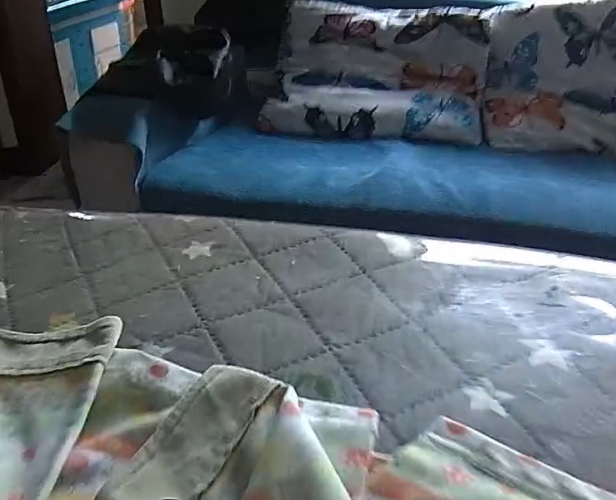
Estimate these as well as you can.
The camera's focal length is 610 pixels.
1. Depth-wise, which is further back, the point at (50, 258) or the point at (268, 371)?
The point at (50, 258)
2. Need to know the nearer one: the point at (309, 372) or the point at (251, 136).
The point at (309, 372)
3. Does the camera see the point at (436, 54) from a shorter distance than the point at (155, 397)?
No
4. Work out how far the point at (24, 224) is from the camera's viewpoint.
Roughly 489 mm
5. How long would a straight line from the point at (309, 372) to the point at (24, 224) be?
Roughly 325 mm
